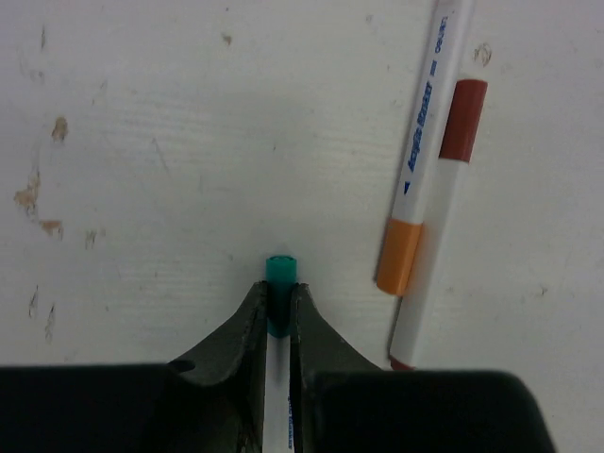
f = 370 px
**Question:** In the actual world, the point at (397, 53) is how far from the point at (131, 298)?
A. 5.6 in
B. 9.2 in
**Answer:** A. 5.6 in

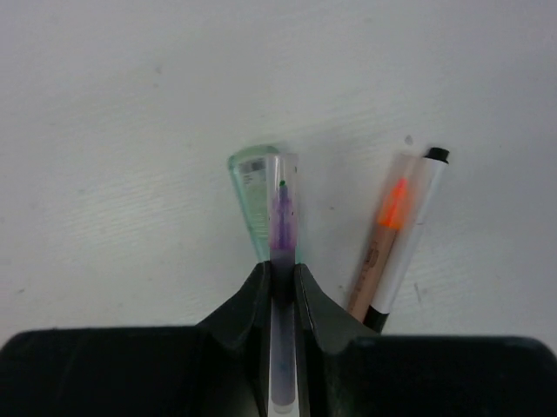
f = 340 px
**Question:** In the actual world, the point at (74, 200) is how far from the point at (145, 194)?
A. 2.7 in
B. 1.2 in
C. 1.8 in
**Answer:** C. 1.8 in

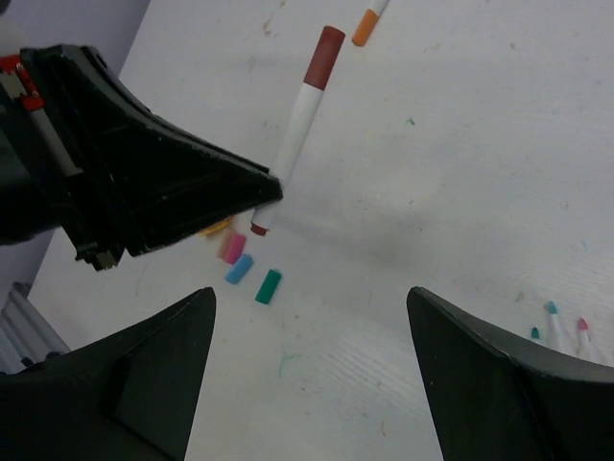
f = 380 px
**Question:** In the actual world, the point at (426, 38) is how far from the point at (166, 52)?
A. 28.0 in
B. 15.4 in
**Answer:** B. 15.4 in

